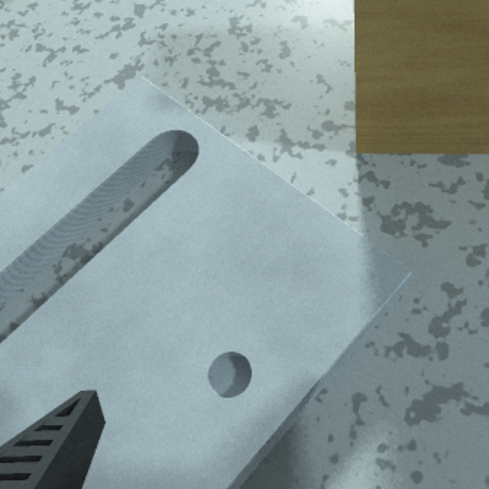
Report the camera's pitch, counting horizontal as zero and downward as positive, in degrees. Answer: 62°.
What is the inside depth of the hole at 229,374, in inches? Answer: 0.3 in.
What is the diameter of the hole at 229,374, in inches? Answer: 0.6 in.
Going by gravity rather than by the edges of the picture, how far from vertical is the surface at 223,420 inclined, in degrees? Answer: 90°.
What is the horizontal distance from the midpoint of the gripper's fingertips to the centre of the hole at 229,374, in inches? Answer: 1.3 in.
